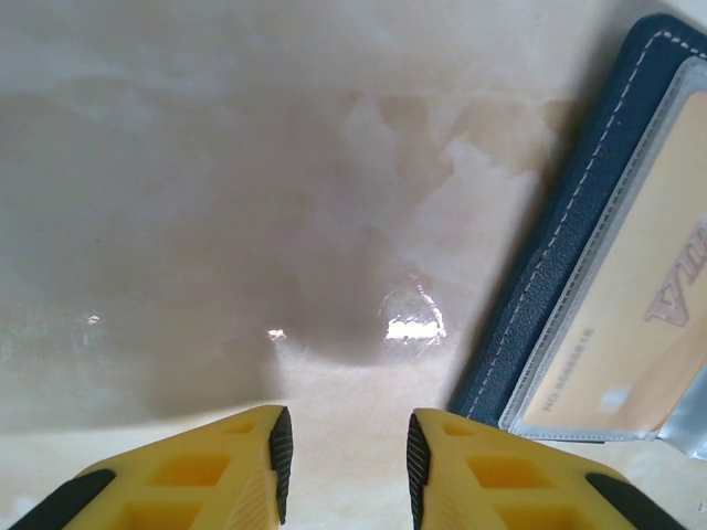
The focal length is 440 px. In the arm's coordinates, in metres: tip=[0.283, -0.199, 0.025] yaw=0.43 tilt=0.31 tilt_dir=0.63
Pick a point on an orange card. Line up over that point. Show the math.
Orange card: at (652, 332)
Spot straight below the gripper: (334, 391)
Error right in the picture ~ 0.082 m
Error up in the picture ~ 0.010 m
Picture right, in the arm's axes = (cos(yaw), sin(yaw)) = (cos(0.43), sin(0.43)) = (0.909, 0.417)
Picture up, in the arm's axes = (-sin(yaw), cos(yaw)) = (-0.417, 0.909)
Move = error right * picture right + error up * picture up = 0.082 * (0.909, 0.417) + 0.010 * (-0.417, 0.909) = (0.070, 0.043) m
Target = tip + move = (0.283, -0.199) + (0.070, 0.043) = (0.353, -0.156) m
Distance to move = sqrt(0.070**2 + 0.043**2) = 0.082 m
Lined up already (within 0.02 m)? 0.082 >= 0.02, so no
